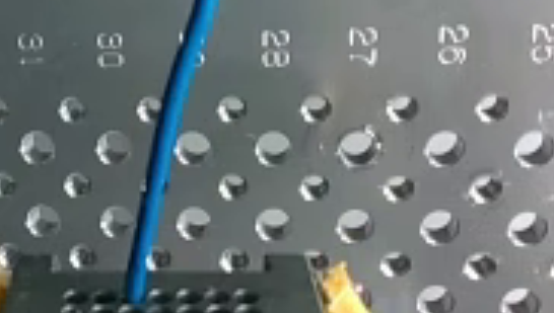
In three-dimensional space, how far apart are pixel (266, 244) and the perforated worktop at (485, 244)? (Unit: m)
0.053 meters
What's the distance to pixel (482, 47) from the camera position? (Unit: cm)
Around 22.0 centimeters.
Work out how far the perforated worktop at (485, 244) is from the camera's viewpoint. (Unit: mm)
About 234 millimeters from the camera.
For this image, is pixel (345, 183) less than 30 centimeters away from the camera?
yes
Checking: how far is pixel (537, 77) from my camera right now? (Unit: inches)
About 8.7 inches from the camera.
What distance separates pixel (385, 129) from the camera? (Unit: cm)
I'd say 22.6 centimeters.
